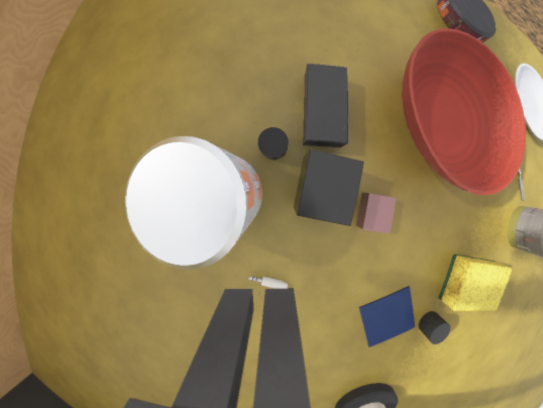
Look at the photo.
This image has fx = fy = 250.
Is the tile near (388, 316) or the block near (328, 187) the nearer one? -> the block
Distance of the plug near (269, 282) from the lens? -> roughly 23.0 centimetres
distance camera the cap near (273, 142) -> roughly 19.9 centimetres
